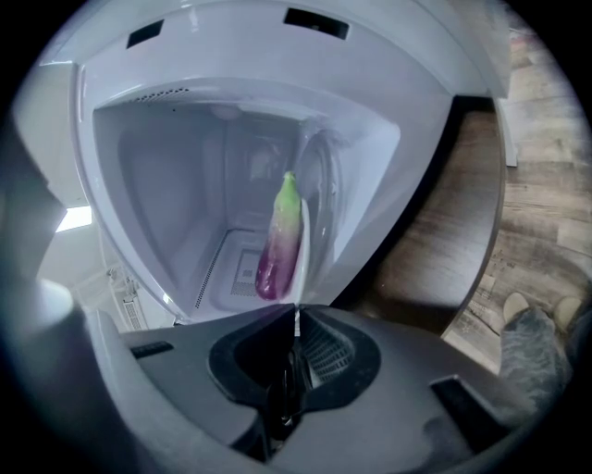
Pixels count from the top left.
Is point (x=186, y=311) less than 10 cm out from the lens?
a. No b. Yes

a

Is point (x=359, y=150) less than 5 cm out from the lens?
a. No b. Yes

a

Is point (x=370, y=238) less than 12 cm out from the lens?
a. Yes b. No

a

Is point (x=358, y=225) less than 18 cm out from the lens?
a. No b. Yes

b

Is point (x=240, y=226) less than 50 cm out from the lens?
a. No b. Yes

b

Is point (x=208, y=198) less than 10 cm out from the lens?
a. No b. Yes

a

